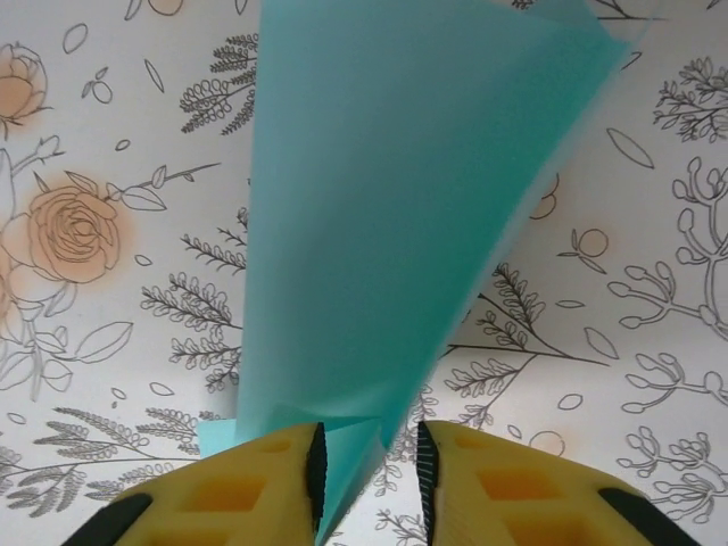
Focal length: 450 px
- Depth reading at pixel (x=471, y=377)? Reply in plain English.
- The distance between the camera and pixel (x=471, y=377) comes out to 11.6 cm.
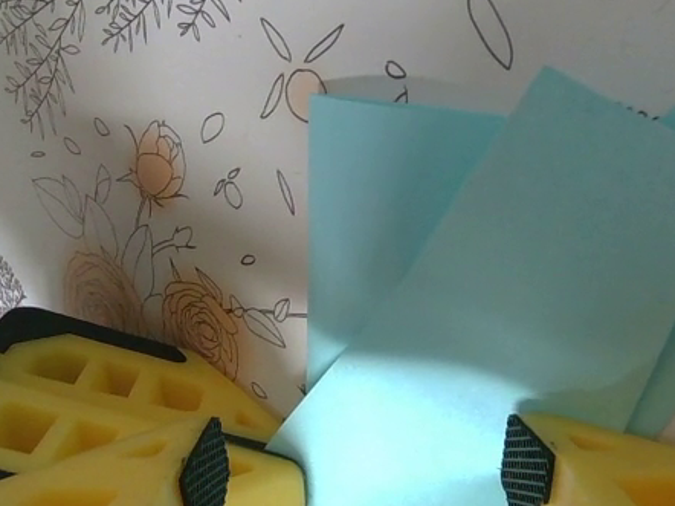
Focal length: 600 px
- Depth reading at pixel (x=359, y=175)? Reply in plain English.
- The distance between the camera and pixel (x=359, y=175) comes out to 9.9 cm.
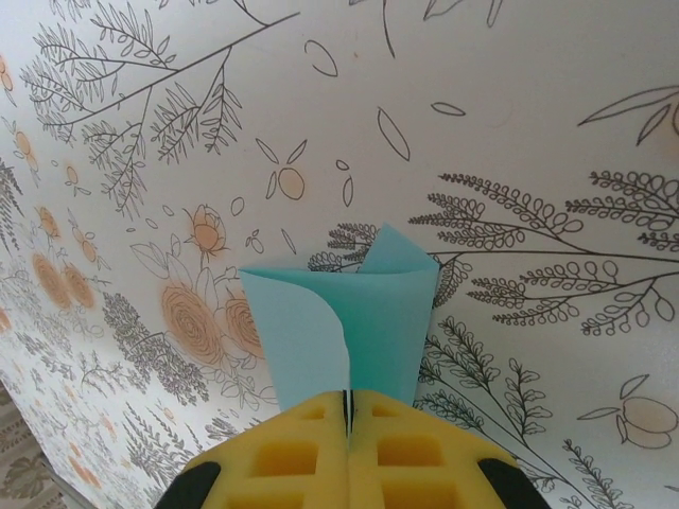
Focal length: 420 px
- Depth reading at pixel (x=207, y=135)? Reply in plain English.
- The distance between the camera and pixel (x=207, y=135) comes out to 12.7 cm.
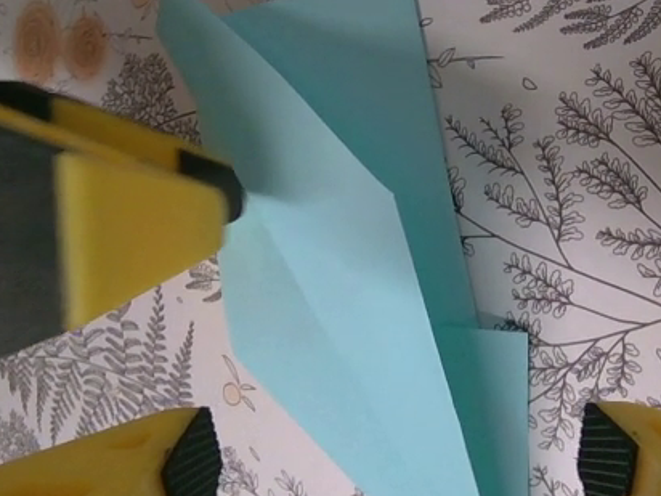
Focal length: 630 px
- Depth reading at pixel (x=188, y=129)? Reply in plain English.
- The distance between the camera and pixel (x=188, y=129) comes out to 23.3 cm.
